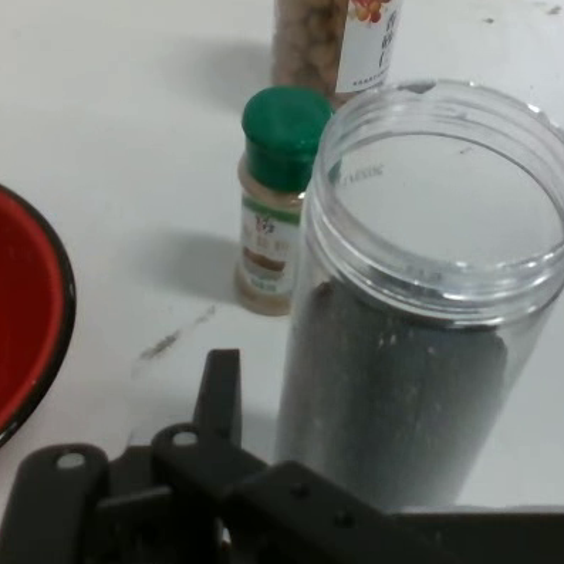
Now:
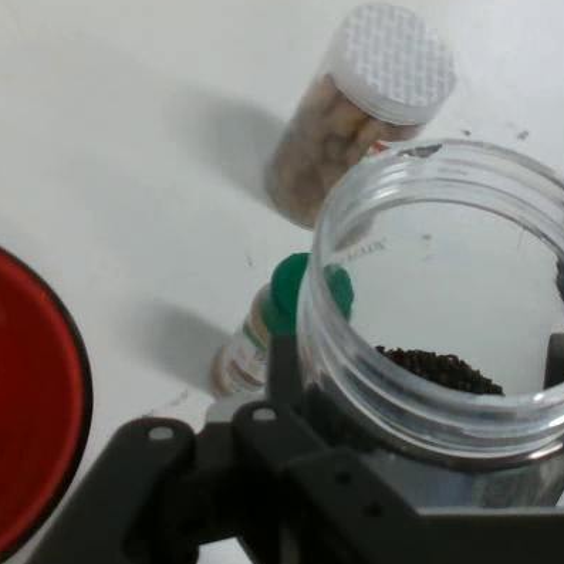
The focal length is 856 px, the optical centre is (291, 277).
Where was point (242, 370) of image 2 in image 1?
[254, 254]
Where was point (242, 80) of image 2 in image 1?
[232, 24]
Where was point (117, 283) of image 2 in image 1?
[123, 222]
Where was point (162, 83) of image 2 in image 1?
[149, 43]
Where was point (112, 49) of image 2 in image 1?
[94, 25]
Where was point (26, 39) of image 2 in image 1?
[7, 35]
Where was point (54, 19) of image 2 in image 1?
[34, 13]
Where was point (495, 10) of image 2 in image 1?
out of view
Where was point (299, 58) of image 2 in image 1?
out of view
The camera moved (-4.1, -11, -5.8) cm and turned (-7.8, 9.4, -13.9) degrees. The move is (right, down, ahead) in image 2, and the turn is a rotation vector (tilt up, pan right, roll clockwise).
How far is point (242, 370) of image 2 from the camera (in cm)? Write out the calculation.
Same point in image 1: (254, 254)
Lens distortion: small
Corrected for the turn = (254, 254) rotated by (7.8, -9.4, 13.9) degrees = (132, 109)
Disparity in y = 109 − 370 = -261 px
Pixels from centre = 109 − 277 = -168 px
Depth = (focal length × move down − pixels from centre × move ahead) ÷ disparity = (856 × (-11) − (-168) × (-5.8)) ÷ (-261) = (-9416 − 974.4) ÷ (-261) = -10390.4 ÷ (-261) = 39.8 cm
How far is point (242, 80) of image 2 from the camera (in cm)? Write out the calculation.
Same point in image 1: (232, 24)
Lens distortion: small
Corrected for the turn = (232, 24) rotated by (7.8, -9.4, 13.9) degrees = (165, -140)
Disparity in y = -140 − 80 = -220 px
Pixels from centre = -140 − 277 = -417 px
Depth = (focal length × move down − pixels from centre × move ahead) ÷ disparity = (856 × (-11) − (-417) × (-5.8)) ÷ (-220) = (-9416 − 2418.6) ÷ (-220) = -11834.6 ÷ (-220) = 53.8 cm
